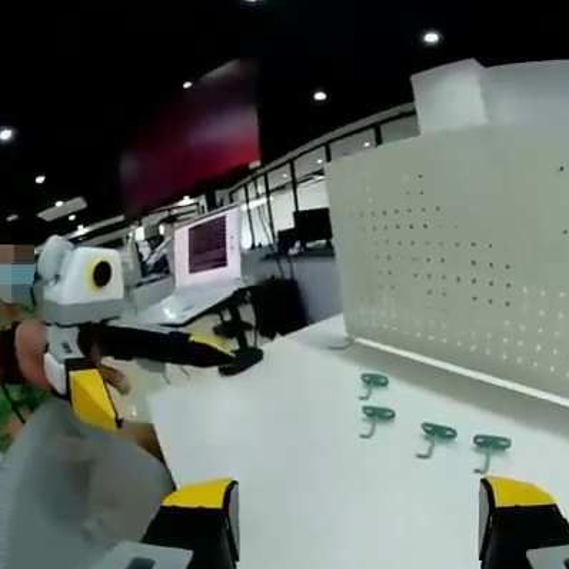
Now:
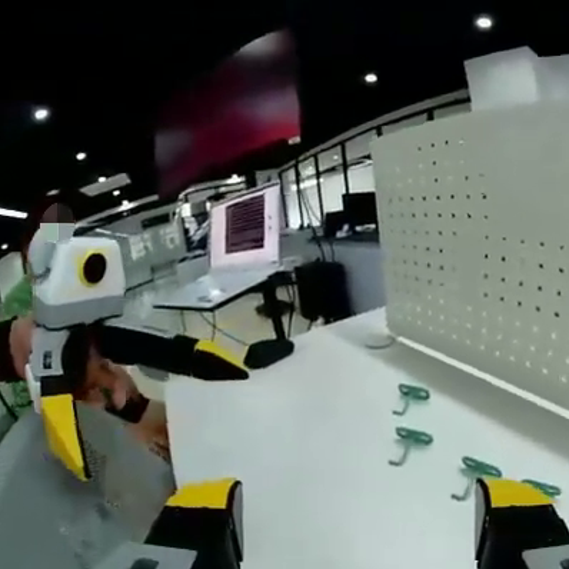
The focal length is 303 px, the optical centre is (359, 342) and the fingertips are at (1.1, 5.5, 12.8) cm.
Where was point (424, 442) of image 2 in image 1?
[387, 417]
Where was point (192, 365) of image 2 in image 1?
[188, 355]
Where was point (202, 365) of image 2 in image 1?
[197, 354]
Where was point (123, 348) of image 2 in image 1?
[123, 345]
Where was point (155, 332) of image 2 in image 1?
[153, 329]
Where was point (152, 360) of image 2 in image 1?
[151, 354]
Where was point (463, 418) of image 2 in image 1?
[420, 397]
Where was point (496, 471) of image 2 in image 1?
[454, 432]
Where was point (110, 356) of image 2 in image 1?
[112, 353]
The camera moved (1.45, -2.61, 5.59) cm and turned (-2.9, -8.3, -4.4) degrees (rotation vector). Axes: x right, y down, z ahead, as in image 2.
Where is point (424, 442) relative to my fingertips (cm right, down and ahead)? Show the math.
In image 1: (387, 417)
Lens distortion: too large to triangulate
Estimated depth ~ 31.5 cm
Right of the camera ~ 7.1 cm
Down from the camera ~ 10.9 cm
From the fingertips = (right, down, depth) - fingertips = (7.1, 10.9, 31.5) - (1.1, 5.5, 12.8) = (6.0, 5.4, 18.7) cm
Between the fingers? no
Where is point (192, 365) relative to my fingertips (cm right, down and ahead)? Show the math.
In image 1: (188, 355)
Lens distortion: significant, but it mostly cancels in the depth
With the camera's turn undone = (188, 355) rotated by (2.9, 8.3, 4.4) degrees = (242, 329)
Disparity in x = 242 - 192 = 50 px
Pixels from centre = 242 - 359 = -117 px
Depth = (focal length * move right - pixels from centre * move ahead) / disparity = (303 * 1.45 - (-117) * 5.59) / 50 = (439.35 - (-654.03)) / 50 = 1093.38 / 50 = 21.9 cm
Right of the camera ~ -13.6 cm
Down from the camera ~ 1.8 cm
From the fingertips = (right, down, depth) - fingertips = (-13.6, 1.8, 21.9) - (1.1, 5.5, 12.8) = (-14.7, -3.7, 9.1) cm
Between the fingers? no
